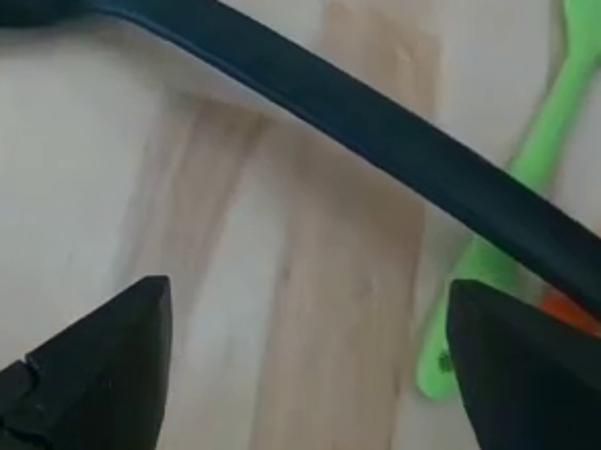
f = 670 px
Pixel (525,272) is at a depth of 0.215 meters.
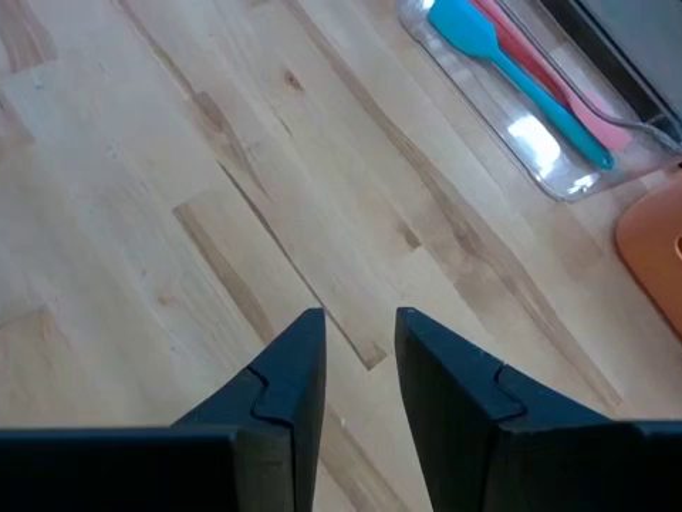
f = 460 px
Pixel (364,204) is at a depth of 0.328 meters.
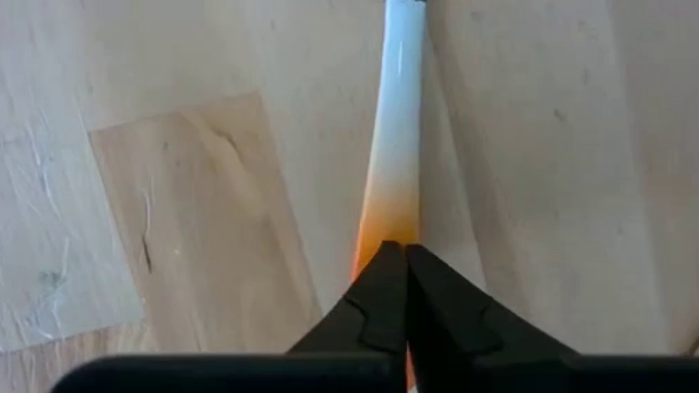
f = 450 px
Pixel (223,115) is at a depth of 0.094 meters.
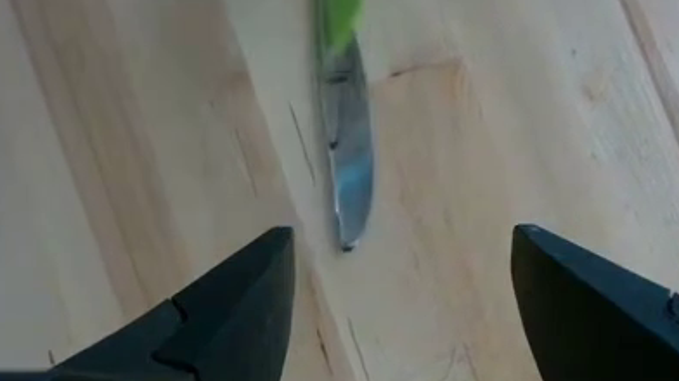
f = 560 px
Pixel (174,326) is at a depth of 0.068 meters.
